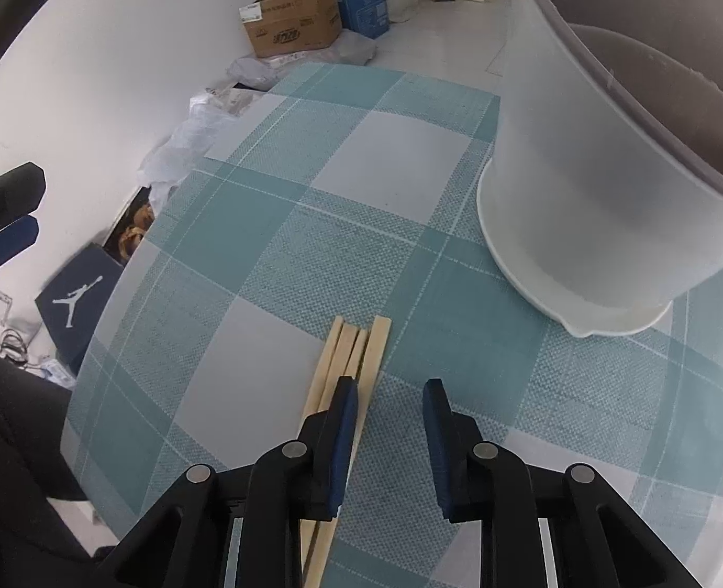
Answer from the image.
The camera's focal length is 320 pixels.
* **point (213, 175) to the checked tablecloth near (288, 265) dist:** 0.095 m
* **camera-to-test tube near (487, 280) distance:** not in view
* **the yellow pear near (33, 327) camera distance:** no yellow pear visible
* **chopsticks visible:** yep
